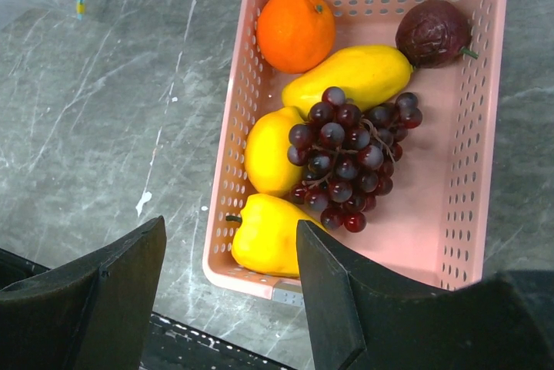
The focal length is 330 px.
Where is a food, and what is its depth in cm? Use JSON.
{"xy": [295, 31], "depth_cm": 29.4}
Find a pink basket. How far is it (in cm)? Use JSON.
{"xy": [422, 237], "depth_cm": 31.6}
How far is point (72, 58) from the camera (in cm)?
47.6
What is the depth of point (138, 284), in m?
0.112
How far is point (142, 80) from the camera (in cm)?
43.5
